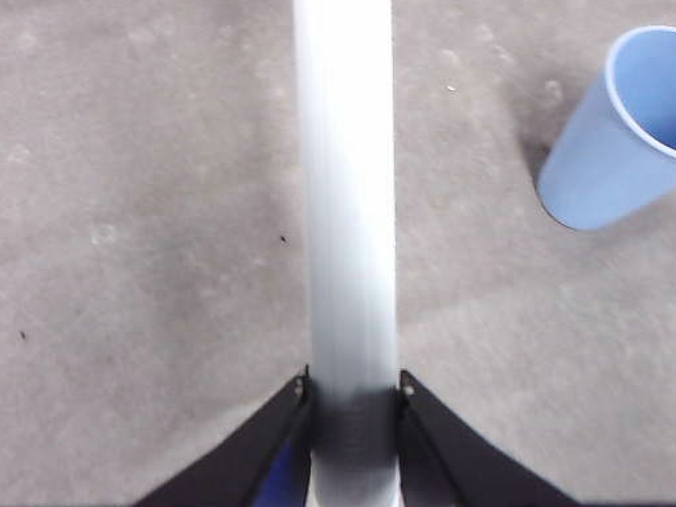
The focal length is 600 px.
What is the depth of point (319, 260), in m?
0.113
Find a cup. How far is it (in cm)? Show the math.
Pixel: (668, 113)
Endpoints: (604, 65), (671, 190)
Apparent size = sqrt((671 - 604)^2 + (190 - 65)^2) = 142 px
True size: about 7.5 cm
Distance from the camera = focal length * true size / apparent size = 600 * 7.5 / 142 = 31.7 cm
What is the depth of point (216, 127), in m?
0.379
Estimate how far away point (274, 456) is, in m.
0.095
